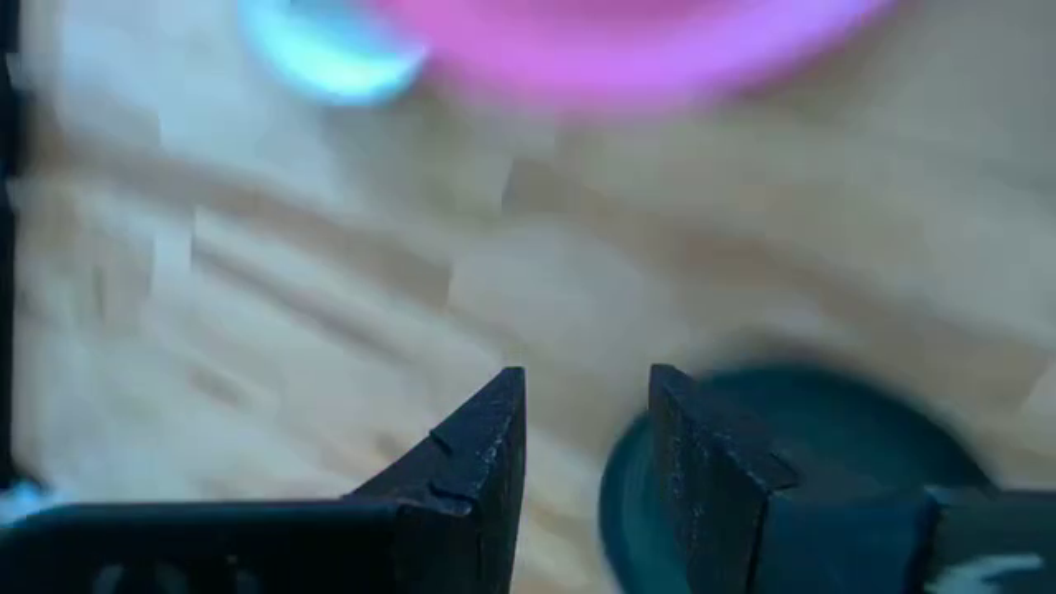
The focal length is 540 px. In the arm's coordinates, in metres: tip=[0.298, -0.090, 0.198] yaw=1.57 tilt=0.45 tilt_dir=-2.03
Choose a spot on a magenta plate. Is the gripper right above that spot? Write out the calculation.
Magenta plate: at (627, 42)
Spot straight below the gripper: (706, 275)
Offset right in the picture ≈ -0.046 m
Offset up in the picture ≈ 0.124 m
Picture right, in the arm's axes = (cos(yaw), sin(yaw)) = (cos(1.57), sin(1.57)) = (0.001, 1.000)
Picture up, in the arm's axes = (-sin(yaw), cos(yaw)) = (-1.000, 0.001)
Move = offset right × picture right + offset up × picture up = -0.046 × (0.001, 1.000) + 0.124 × (-1.000, 0.001) = (-0.124, -0.046) m
Target = tip + move = (0.298, -0.090) + (-0.124, -0.046) = (0.174, -0.136) m
Length of the move = √((-0.124)² + (-0.046)²) = 0.132 m
Lined up (within 0.02 m)? 0.132 ≥ 0.02, so no
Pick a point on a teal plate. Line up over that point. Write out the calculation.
Teal plate: at (858, 433)
Spot straight below the gripper: (706, 275)
Offset right in the picture ≈ 0.081 m
Offset up in the picture ≈ -0.077 m
Picture right, in the arm's axes = (cos(yaw), sin(yaw)) = (cos(1.57), sin(1.57)) = (0.001, 1.000)
Picture up, in the arm's axes = (-sin(yaw), cos(yaw)) = (-1.000, 0.001)
Move = offset right × picture right + offset up × picture up = 0.081 × (0.001, 1.000) + (-0.077) × (-1.000, 0.001) = (0.077, 0.081) m
Target = tip + move = (0.298, -0.090) + (0.077, 0.081) = (0.375, -0.009) m
Length of the move = √(0.077² + 0.081²) = 0.112 m
Already lined up (within 0.02 m)? 0.112 ≥ 0.02, so no
